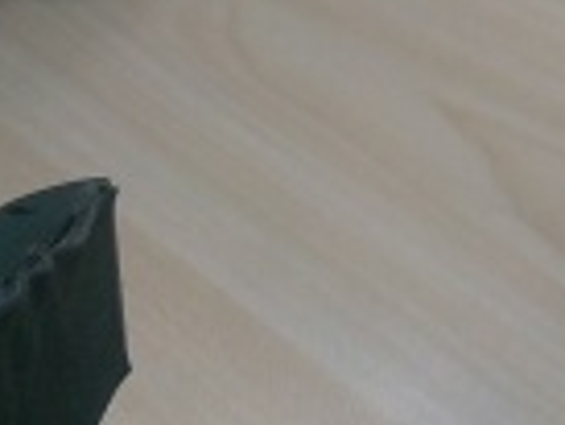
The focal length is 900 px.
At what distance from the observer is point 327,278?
0.615 ft

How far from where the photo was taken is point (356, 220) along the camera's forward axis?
195 millimetres

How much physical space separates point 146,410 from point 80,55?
0.350ft

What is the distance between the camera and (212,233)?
19.9cm

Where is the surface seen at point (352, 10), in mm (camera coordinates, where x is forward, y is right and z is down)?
(239, 19, -55)

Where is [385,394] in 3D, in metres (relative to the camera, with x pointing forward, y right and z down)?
(0.170, 0.020, 0.034)

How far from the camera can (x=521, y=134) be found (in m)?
0.204

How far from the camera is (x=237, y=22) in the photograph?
24.1cm

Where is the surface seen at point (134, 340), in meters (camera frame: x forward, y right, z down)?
(0.185, -0.029, 0.025)

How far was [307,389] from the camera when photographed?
0.566 ft

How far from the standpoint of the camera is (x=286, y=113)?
218 millimetres

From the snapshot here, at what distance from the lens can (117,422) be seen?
0.174 m

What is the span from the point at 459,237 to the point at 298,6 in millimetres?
88

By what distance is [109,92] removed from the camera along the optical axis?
23.1 cm
